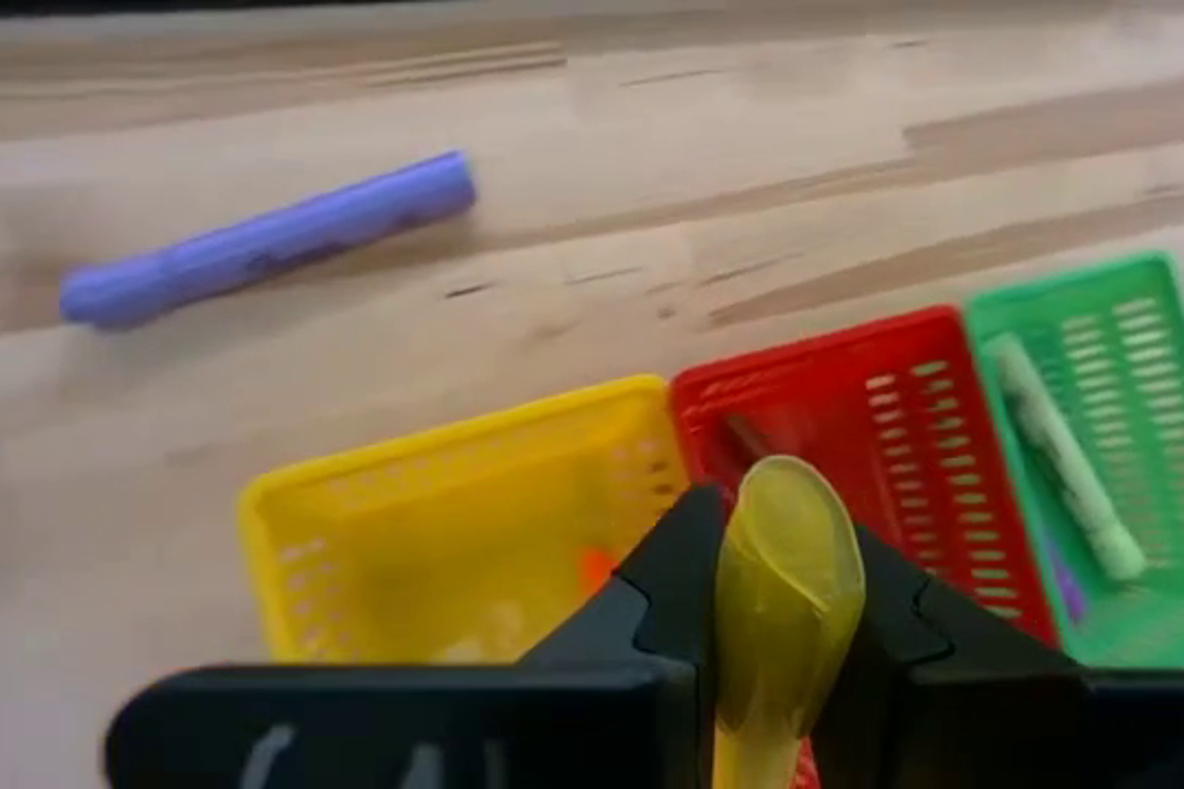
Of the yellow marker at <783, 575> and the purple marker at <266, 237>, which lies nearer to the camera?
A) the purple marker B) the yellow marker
B)
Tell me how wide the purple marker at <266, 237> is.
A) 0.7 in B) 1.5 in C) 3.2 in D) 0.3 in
A)
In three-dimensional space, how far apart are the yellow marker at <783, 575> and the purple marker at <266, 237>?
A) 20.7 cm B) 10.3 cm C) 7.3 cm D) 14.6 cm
A)
